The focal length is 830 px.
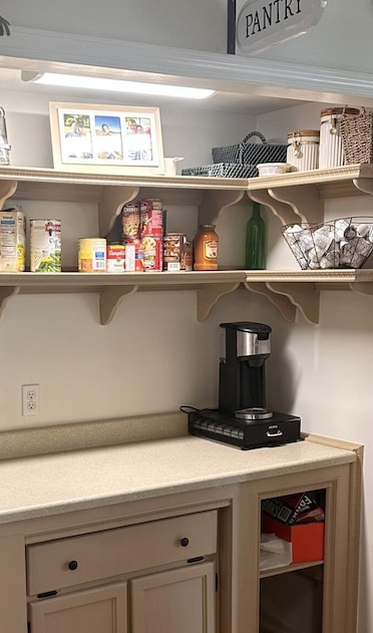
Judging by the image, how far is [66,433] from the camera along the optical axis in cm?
294

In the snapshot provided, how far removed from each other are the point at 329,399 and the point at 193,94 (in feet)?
3.91

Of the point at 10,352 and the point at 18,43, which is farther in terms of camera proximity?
the point at 10,352

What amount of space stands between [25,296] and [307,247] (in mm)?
981

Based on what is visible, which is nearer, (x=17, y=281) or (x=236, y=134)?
(x=17, y=281)

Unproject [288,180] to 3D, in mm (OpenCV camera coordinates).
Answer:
(349, -465, 2915)

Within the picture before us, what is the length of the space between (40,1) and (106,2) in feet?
0.52

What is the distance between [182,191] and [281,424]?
3.11 ft

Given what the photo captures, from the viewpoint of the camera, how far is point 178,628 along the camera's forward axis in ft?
8.53

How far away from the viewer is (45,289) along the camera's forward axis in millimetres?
2822

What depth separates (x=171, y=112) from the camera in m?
3.17

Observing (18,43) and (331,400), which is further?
(331,400)

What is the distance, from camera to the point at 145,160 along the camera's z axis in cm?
292

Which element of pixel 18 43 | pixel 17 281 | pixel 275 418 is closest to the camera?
pixel 18 43

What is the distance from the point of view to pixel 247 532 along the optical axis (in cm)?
270

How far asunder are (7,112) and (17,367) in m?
0.85

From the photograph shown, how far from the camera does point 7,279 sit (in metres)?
2.55

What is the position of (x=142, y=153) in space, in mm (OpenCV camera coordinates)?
(-151, -554, 2911)

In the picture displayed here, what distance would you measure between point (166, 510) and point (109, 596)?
12.3 inches

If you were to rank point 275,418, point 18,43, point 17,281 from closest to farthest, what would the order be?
1. point 18,43
2. point 17,281
3. point 275,418

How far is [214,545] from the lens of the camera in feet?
8.75

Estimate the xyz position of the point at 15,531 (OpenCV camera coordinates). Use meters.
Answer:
(-0.47, 0.59, 2.25)

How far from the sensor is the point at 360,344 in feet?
9.71
